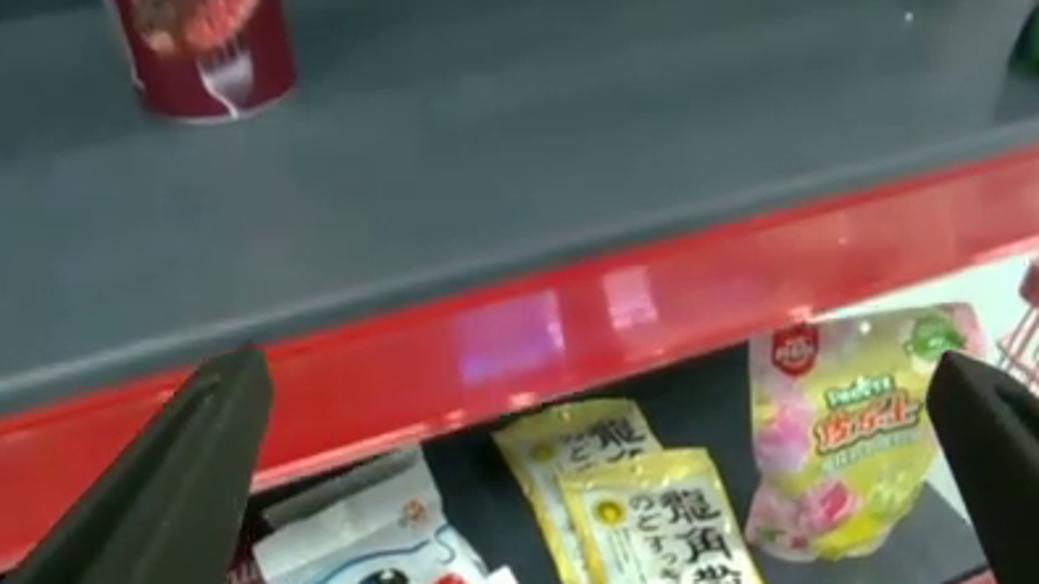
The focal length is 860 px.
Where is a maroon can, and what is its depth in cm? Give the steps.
Position in the image: (193, 22)
Edge pixels: (121, 31), (282, 2)
Size in pixels = √((282 - 121)² + (31 - 2)²) = 164 px
Physical size ≈ 6.0 cm
Depth = focal length · physical size / size in pixels = 860 · 6.0 / 164 = 31.5 cm
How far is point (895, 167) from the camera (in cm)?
30.5
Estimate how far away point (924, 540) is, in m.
0.69
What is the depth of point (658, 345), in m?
0.29
